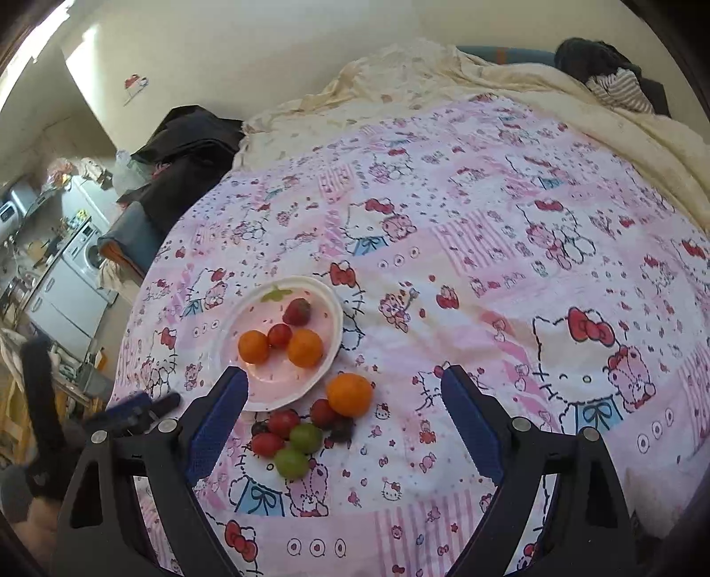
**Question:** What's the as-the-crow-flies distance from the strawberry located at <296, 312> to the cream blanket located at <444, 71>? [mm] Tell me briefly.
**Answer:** About 1277mm, straight-line.

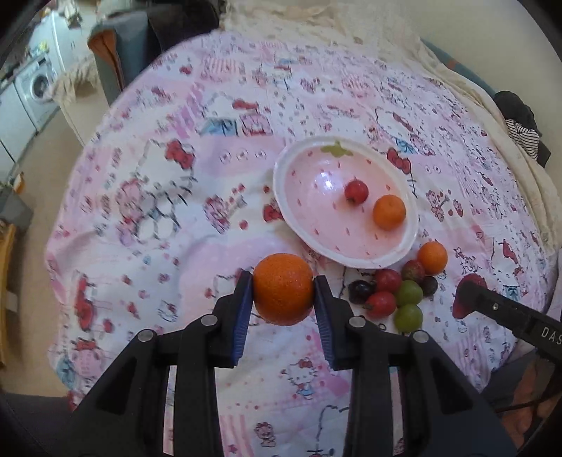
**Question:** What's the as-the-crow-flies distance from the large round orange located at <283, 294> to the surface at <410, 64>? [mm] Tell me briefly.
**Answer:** About 1206mm, straight-line.

